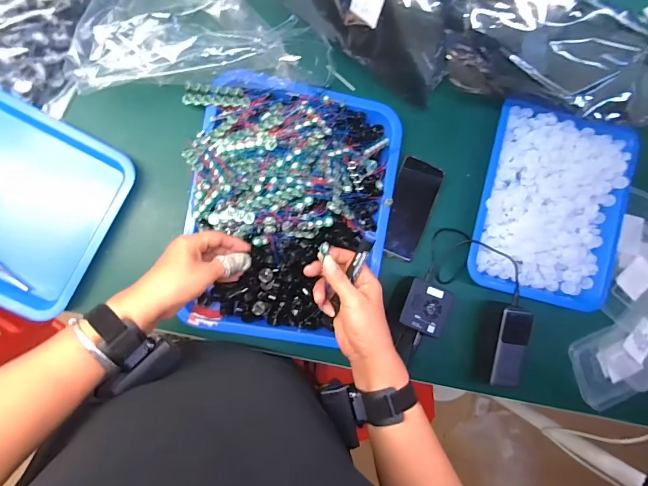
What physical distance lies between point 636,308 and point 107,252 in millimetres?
873

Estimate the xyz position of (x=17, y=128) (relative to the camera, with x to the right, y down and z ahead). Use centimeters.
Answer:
(-47.4, -17.7, 52.4)

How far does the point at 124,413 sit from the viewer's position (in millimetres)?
302

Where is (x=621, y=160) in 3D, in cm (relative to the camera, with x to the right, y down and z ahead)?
(48.4, -13.6, 65.5)

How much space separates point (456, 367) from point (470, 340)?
0.05m

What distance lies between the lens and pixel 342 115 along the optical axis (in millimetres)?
556

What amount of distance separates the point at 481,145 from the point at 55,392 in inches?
25.69

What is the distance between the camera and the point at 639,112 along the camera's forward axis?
64.1cm

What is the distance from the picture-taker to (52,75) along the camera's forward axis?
485 millimetres

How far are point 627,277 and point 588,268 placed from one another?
0.09 metres

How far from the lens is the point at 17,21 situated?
0.43m

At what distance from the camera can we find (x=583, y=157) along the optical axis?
645 mm

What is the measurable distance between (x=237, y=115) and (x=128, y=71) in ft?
0.49

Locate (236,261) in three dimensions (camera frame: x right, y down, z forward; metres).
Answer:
(-0.104, 0.022, 0.422)

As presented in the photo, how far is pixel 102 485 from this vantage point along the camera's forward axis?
8.60 inches

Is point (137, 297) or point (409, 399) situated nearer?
point (137, 297)

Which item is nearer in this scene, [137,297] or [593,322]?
[137,297]

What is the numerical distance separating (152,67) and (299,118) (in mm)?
201

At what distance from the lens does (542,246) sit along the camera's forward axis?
2.130ft

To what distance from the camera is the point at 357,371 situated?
42.3 centimetres

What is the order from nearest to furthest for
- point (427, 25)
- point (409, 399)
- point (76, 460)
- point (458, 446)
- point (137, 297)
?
1. point (76, 460)
2. point (137, 297)
3. point (409, 399)
4. point (427, 25)
5. point (458, 446)

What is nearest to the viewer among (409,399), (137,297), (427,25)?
(137,297)
